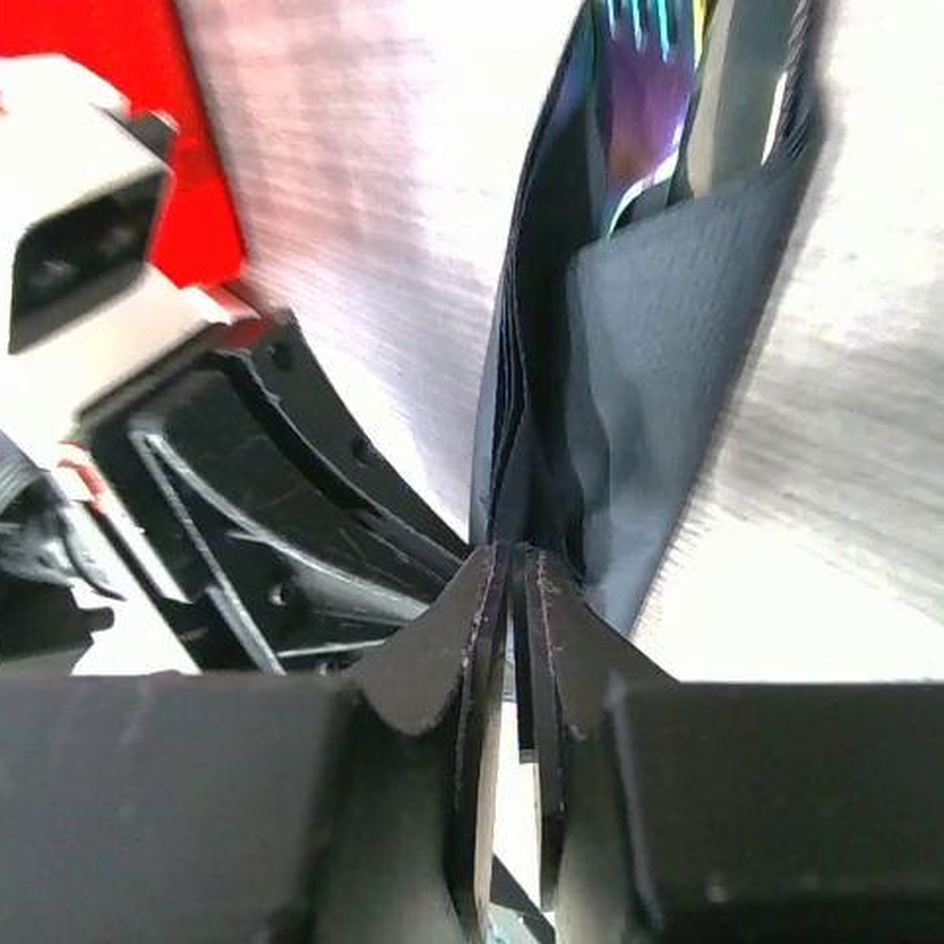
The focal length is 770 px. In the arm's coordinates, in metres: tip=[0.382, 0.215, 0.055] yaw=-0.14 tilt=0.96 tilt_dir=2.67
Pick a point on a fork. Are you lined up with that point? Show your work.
Fork: pixel (648, 38)
Where the gripper would land if lowered straight down: (644, 500)
Gap right in the image ≈ -0.007 m
Gap up in the image ≈ 0.088 m
Image right, in the arm's axes = (cos(yaw), sin(yaw)) = (cos(-0.14), sin(-0.14)) = (0.990, -0.140)
Image up, in the arm's axes = (-sin(yaw), cos(yaw)) = (0.140, 0.990)
Move = gap right × image right + gap up × image up = -0.007 × (0.990, -0.140) + 0.088 × (0.140, 0.990) = (0.005, 0.088) m
New position = tip + move = (0.382, 0.215) + (0.005, 0.088) = (0.387, 0.303) m
Length of the move = √(0.005² + 0.088²) = 0.088 m
Lined up (within 0.02 m)? 0.088 ≥ 0.02, so no
